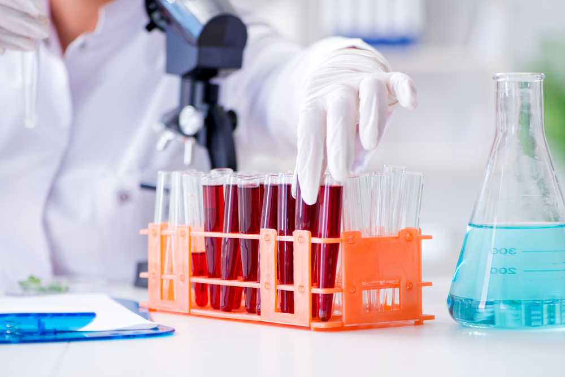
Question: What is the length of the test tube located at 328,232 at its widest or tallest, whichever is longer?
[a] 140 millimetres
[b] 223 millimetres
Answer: a

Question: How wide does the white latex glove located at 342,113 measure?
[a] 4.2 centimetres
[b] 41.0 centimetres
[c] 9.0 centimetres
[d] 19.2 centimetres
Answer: c

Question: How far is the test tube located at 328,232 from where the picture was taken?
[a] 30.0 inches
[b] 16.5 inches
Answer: a

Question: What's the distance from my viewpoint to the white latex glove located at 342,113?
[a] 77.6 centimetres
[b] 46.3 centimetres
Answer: a

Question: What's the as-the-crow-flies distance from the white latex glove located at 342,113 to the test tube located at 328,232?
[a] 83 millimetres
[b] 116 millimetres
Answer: b

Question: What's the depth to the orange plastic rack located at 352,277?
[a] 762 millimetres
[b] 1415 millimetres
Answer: a

